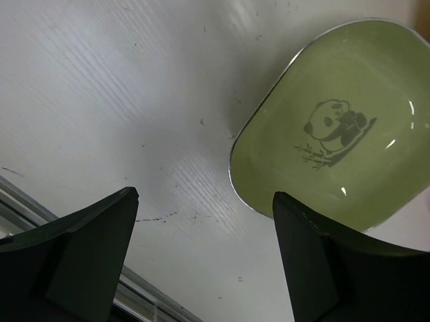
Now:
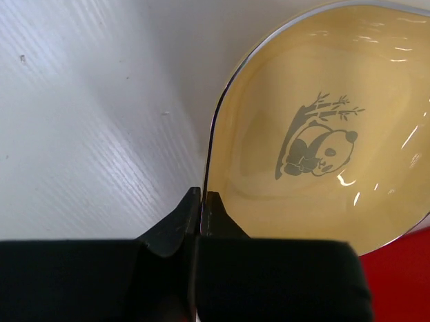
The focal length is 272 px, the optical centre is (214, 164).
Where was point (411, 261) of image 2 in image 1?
out of view
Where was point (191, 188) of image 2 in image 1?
on the gripper
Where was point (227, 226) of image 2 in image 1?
on the gripper
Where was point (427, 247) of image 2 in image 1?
out of view
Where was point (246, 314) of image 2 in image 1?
on the gripper
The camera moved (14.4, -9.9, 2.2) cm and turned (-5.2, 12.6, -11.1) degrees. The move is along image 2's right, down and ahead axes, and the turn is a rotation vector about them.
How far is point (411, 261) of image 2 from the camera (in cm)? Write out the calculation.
Match in image 1: out of view, so can't triangulate
Depth ≈ 21.8 cm
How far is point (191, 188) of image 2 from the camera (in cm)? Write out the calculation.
Match in image 1: it moves with the camera, so can't triangulate
Depth ≈ 14.4 cm
